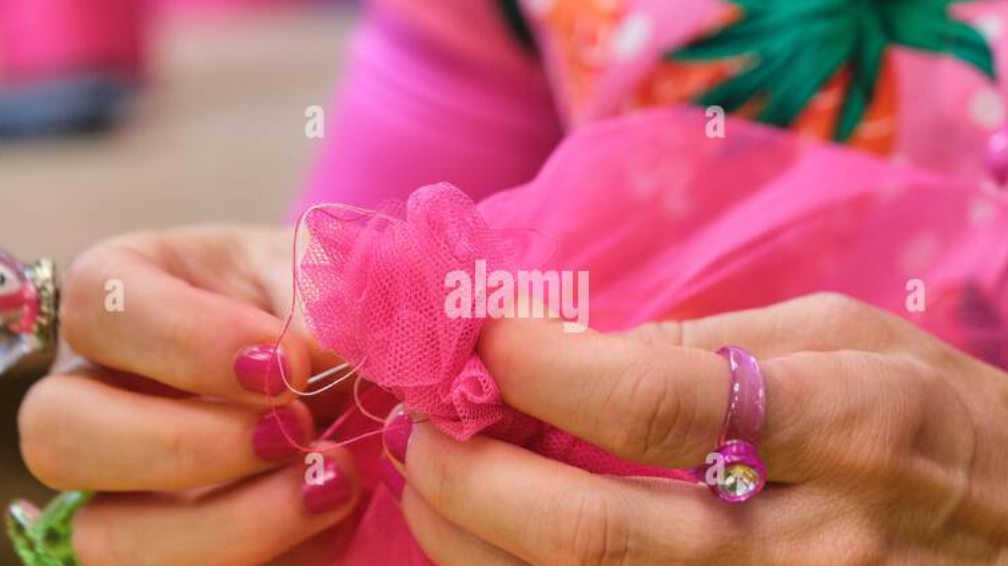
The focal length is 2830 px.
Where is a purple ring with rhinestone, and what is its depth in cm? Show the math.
Pixel: (741, 429)
Edges: (737, 502), (744, 346)
Size in pixels = sqrt((744 - 737)**2 + (502 - 346)**2) = 156 px
Actual size ~ 2.6 cm
Distance from the camera = focal length * actual size / size in pixels = 2830 * 2.6 / 156 = 47.2 cm
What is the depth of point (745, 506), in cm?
47.7
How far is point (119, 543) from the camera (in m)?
0.532
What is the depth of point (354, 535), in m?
0.528
